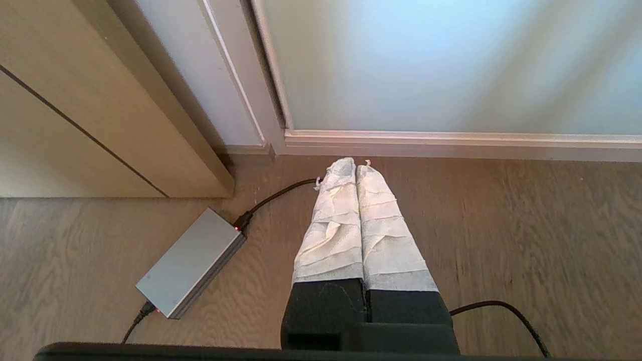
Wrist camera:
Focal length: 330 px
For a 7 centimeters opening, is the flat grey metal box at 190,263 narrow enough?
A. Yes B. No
B.
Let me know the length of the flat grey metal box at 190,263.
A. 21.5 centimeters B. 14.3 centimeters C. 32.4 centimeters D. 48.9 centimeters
A.
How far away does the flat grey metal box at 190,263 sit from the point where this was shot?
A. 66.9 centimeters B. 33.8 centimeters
A.
